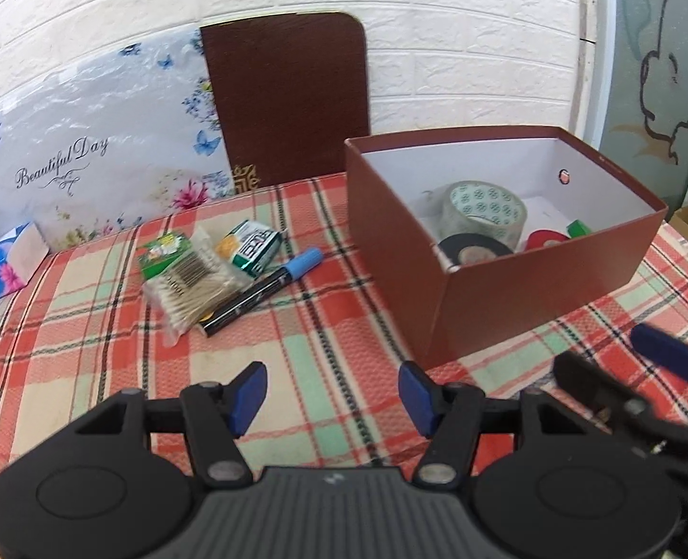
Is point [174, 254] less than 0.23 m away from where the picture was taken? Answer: No.
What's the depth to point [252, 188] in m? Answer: 0.483
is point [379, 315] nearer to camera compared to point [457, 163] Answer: Yes.
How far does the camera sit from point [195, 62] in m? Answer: 0.354
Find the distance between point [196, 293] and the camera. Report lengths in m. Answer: 0.289
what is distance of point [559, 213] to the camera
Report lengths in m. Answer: 0.397
